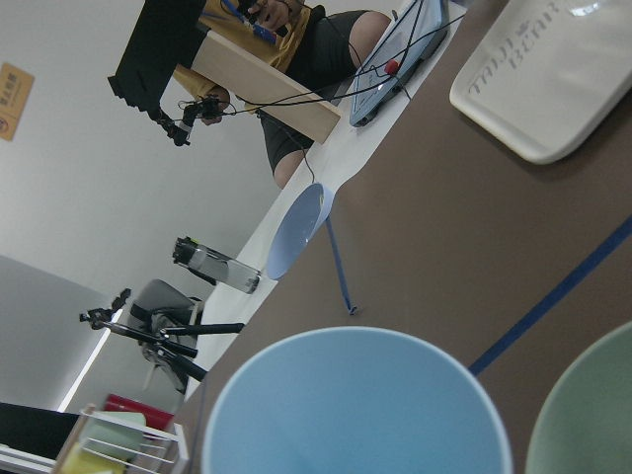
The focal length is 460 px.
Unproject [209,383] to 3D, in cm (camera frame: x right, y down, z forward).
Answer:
(-19.5, 26.3, 83.9)

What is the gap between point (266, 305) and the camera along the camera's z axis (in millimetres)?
770

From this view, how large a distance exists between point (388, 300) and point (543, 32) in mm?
294

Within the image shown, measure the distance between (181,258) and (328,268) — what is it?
61.6cm

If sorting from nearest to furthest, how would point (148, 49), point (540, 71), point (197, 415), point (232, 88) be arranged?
point (540, 71)
point (197, 415)
point (148, 49)
point (232, 88)

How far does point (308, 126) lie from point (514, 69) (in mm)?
832

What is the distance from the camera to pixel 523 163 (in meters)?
0.380

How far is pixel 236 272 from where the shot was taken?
3.856 ft

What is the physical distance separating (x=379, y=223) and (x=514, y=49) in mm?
230

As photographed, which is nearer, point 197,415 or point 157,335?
point 197,415

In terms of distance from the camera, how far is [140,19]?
1.056 m

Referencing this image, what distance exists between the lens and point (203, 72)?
1.147 meters

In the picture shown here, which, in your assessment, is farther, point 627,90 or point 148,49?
point 148,49

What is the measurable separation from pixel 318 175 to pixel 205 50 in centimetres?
40.7

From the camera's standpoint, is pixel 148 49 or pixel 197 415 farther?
pixel 148 49

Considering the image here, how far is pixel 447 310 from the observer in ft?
1.256

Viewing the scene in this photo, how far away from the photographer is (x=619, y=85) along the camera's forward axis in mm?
313

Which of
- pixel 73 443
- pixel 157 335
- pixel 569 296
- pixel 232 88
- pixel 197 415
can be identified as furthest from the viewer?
pixel 232 88

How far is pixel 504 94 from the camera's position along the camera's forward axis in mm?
442

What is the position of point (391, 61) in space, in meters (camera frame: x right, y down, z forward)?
(0.151, -0.359, 0.926)

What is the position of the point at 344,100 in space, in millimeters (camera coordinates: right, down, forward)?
(76, -386, 1272)

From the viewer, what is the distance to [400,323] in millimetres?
429

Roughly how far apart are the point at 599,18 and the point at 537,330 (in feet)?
0.867
